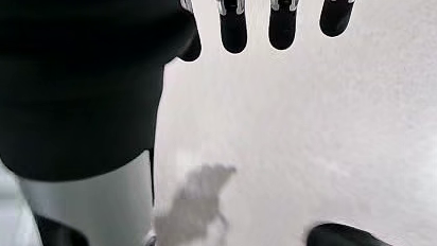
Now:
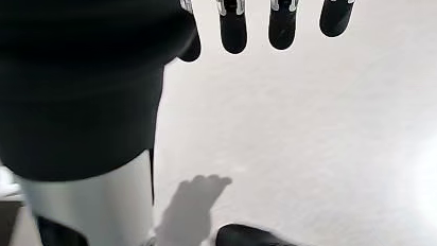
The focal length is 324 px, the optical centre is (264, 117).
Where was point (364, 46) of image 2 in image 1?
out of view
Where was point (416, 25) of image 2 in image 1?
out of view
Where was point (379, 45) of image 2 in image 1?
out of view
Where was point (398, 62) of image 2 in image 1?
out of view
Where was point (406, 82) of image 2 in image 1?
out of view
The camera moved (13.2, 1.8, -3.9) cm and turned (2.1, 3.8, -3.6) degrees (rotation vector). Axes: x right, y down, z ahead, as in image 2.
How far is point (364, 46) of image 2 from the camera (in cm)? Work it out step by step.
Same point in image 1: out of view, so can't triangulate
Estimated depth ≈ 61.2 cm
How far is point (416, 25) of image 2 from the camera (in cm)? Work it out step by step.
Same point in image 1: out of view, so can't triangulate
Estimated depth ≈ 59.4 cm
